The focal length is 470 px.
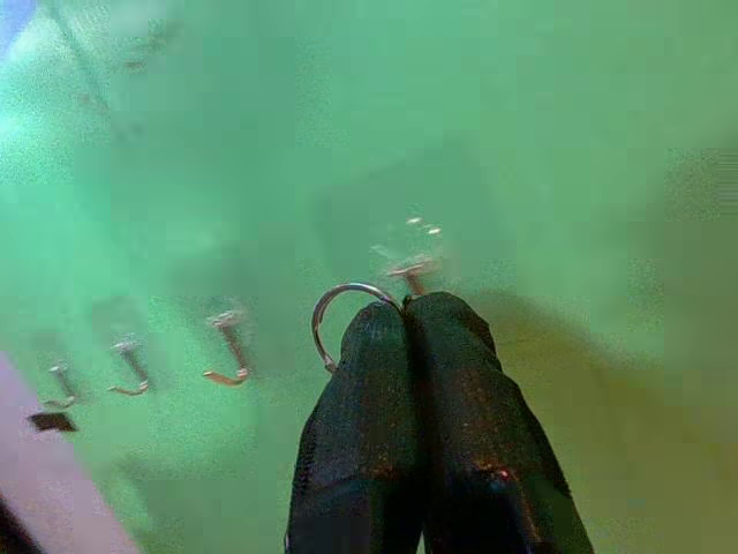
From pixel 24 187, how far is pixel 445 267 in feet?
0.697

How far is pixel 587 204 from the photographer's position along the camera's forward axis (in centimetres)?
9.7

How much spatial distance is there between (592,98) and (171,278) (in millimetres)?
164

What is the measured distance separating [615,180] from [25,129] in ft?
0.742

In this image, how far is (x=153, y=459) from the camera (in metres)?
0.289

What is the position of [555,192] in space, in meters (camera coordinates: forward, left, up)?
(0.099, -0.039, 0.017)

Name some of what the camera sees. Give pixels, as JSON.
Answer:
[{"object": "key ring", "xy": [340, 311]}]

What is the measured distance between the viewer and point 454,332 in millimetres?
81

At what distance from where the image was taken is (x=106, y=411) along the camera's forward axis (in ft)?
0.967

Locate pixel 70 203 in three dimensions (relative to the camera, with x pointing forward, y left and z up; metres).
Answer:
(0.206, 0.132, 0.030)

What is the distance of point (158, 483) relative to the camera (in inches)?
11.99

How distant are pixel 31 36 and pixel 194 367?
14.2 cm

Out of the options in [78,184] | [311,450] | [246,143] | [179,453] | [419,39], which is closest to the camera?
[311,450]

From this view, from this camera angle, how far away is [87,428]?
0.331 meters

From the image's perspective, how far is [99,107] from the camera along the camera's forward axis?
16.7 centimetres

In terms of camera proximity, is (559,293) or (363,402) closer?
(363,402)

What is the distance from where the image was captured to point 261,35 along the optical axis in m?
0.120

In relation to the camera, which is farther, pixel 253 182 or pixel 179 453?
pixel 179 453
